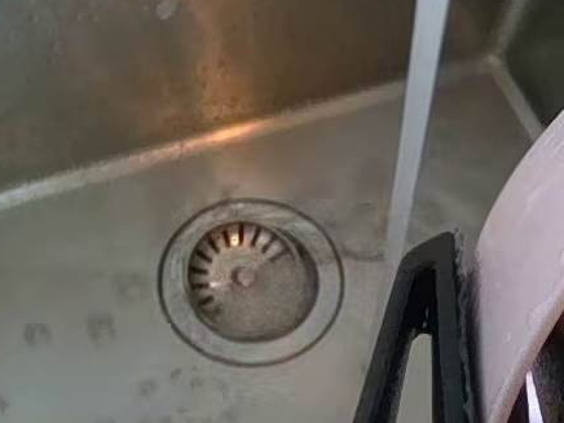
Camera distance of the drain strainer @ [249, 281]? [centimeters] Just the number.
53.5

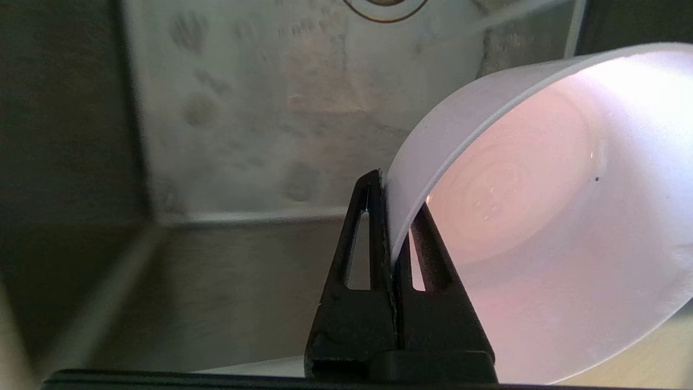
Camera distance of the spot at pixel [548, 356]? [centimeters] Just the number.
17.3

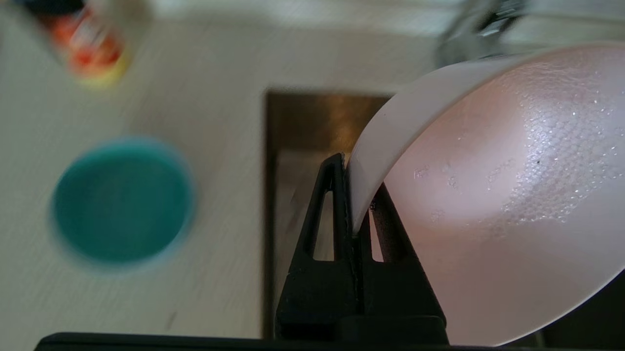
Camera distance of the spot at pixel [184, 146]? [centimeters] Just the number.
34.4

